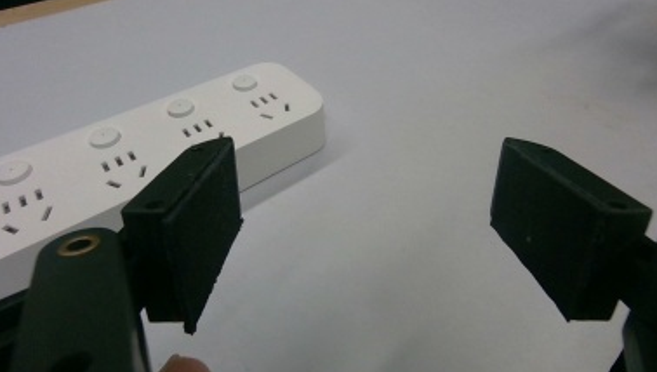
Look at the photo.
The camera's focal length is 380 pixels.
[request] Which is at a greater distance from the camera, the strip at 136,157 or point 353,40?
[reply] point 353,40
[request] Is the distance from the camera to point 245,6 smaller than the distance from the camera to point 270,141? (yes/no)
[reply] no
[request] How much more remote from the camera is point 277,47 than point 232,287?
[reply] 15.6 centimetres
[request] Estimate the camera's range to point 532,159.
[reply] 9.0 centimetres
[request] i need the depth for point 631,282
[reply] 7.3 centimetres
